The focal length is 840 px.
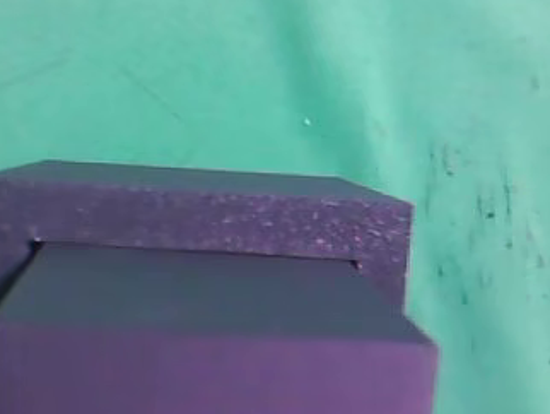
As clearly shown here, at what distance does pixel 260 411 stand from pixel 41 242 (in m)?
0.065

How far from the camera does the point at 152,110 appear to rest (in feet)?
0.735

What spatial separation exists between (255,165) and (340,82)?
0.103ft

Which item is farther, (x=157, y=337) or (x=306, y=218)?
(x=306, y=218)

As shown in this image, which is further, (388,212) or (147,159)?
(147,159)

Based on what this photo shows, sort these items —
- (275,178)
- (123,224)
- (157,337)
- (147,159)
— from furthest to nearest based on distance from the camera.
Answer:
(147,159)
(275,178)
(123,224)
(157,337)

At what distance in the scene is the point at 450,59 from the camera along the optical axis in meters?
0.230

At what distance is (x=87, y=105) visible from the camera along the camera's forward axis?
0.730ft

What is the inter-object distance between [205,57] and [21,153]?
5.6 cm

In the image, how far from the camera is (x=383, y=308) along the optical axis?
11.7cm

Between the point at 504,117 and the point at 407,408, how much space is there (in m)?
0.147

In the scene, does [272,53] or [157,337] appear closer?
[157,337]

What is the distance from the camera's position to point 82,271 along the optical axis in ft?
0.410

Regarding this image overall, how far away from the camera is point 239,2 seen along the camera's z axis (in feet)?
0.733

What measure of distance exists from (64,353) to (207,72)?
141 millimetres

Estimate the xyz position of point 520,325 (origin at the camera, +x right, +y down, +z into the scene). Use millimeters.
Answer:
(68, 33, 239)

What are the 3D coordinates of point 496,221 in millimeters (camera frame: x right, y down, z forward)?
(60, 4, 235)

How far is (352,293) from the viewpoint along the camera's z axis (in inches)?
4.93

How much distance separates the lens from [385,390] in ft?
0.329

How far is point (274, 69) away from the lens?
0.741ft

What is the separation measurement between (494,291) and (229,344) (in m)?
0.155

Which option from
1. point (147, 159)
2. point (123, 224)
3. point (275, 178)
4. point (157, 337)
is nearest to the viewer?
point (157, 337)

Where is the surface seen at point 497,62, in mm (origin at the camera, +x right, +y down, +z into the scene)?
(59, -38, 231)
